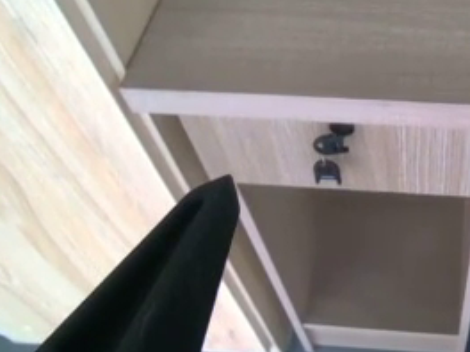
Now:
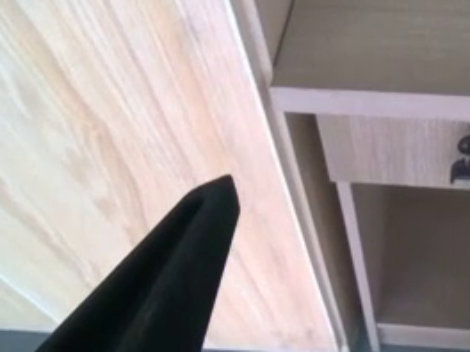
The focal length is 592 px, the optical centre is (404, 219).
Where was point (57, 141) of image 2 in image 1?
out of view
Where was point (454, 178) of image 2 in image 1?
[319, 178]
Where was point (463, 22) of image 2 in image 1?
[322, 23]
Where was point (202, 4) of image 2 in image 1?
[29, 5]
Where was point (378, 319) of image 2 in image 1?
[304, 320]
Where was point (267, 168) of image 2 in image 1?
[142, 168]
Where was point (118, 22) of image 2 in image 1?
out of view
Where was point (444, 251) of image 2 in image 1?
[375, 252]
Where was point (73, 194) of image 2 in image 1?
out of view
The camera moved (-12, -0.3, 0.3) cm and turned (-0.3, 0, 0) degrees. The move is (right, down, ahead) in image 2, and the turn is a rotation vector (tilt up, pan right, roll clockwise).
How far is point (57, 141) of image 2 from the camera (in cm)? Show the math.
Match in image 1: out of view, so can't triangulate
Depth by eye ~ 53.3 cm
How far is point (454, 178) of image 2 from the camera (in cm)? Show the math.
Match in image 1: (319, 178)
Lens distortion: small
Corrected for the turn = (319, 178) rotated by (0.3, 0, 0) degrees = (319, 175)
Parallax in x = 319 - 454 = -135 px
Pixels from centre = 319 - 404 = -85 px
Depth = (focal length * move right - pixels from centre * move ahead) / parallax = (592 * (-12) - (-85) * 0.3) / (-135) = (-7104 - (-25.5)) / (-135) = -7078.5 / (-135) = 52.4 cm
